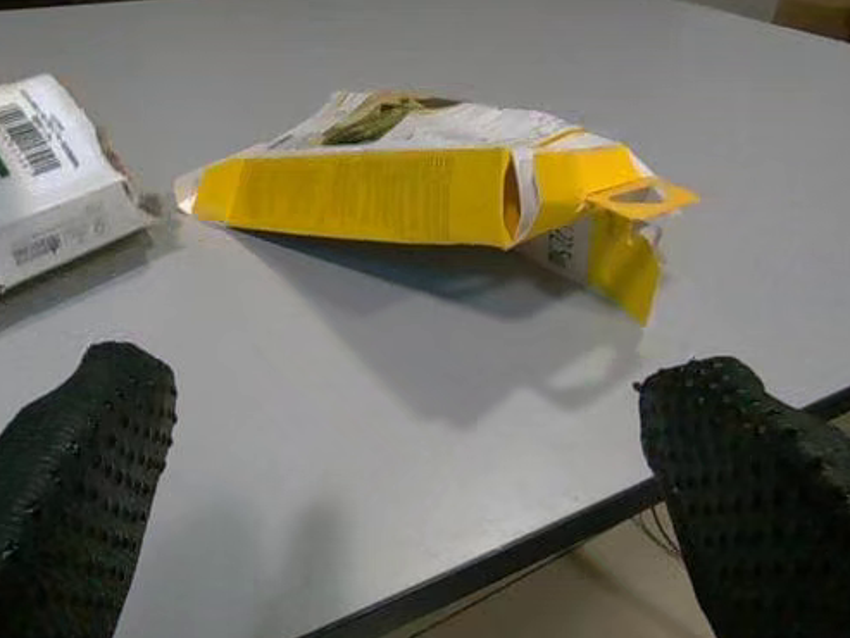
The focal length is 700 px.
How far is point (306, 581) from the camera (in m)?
0.180
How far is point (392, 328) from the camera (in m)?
0.267
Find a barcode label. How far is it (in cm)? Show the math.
Position in the image: (25, 133)
Edge pixels: (3, 105), (49, 172)
Size in the image = √((49 - 3)² + (172 - 105)²) = 81 px
Actual size ≈ 3.1 cm
Distance = focal length · actual size / size in the image = 700 · 3.1 / 81 = 26.8 cm
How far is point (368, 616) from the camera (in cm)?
17.6
